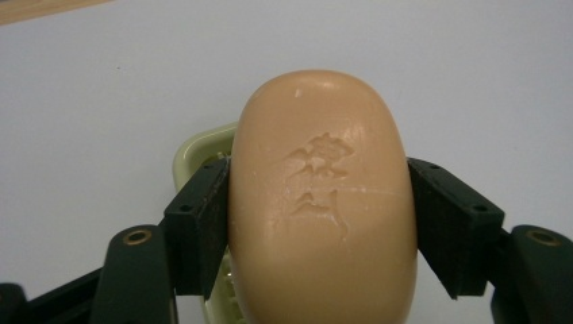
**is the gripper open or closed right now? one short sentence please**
it's closed around the object between its black fingers.

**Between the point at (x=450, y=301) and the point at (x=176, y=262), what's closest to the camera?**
the point at (x=176, y=262)

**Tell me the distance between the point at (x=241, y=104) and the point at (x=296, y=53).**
about 6.5 cm

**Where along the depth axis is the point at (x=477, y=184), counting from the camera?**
about 17.7 cm

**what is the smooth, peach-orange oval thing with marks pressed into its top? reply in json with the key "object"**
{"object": "bar of soap"}

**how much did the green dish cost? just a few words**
can't tell from the photo

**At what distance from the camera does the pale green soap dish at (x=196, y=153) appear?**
about 15.6 cm

